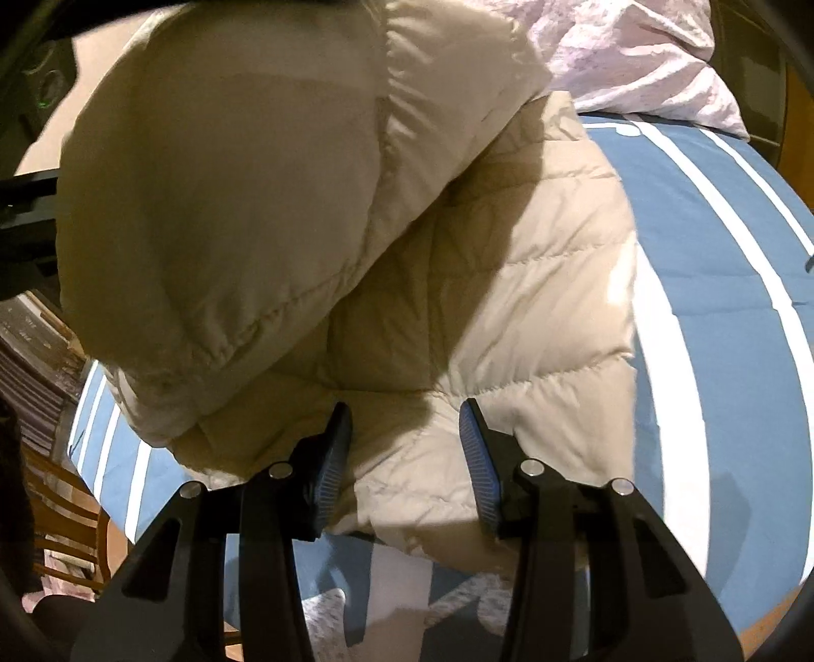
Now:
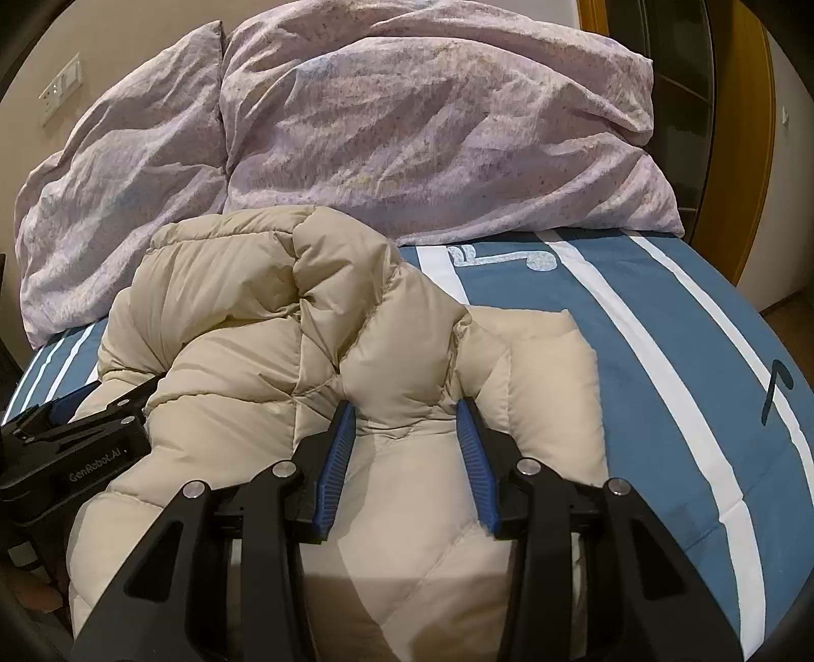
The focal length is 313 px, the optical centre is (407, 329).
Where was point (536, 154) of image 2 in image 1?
[615, 53]
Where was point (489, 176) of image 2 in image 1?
[582, 67]
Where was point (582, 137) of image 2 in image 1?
[650, 45]
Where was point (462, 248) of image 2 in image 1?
hidden
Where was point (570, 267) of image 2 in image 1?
[649, 136]
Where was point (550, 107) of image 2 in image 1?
[620, 21]
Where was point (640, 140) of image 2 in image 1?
[703, 54]
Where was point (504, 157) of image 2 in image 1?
[591, 54]
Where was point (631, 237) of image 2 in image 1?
[701, 130]
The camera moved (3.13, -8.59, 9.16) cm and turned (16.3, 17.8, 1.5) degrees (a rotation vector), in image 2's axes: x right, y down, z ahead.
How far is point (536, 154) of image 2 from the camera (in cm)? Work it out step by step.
In image 1: (615, 53)
Lens distortion: too large to triangulate
Depth ≈ 23.9 cm
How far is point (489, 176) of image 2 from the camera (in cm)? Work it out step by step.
In image 1: (582, 67)
Lens distortion: too large to triangulate
Depth ≈ 25.8 cm
